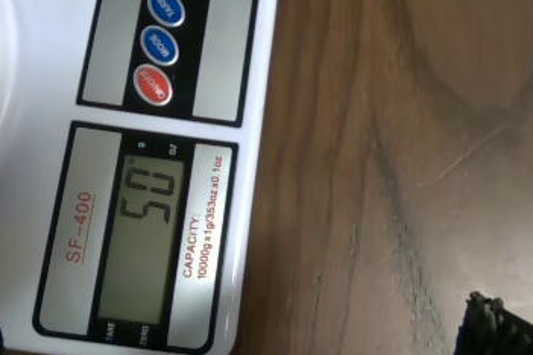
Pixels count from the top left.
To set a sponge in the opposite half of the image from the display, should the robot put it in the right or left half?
Right.

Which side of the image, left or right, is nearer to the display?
Left.

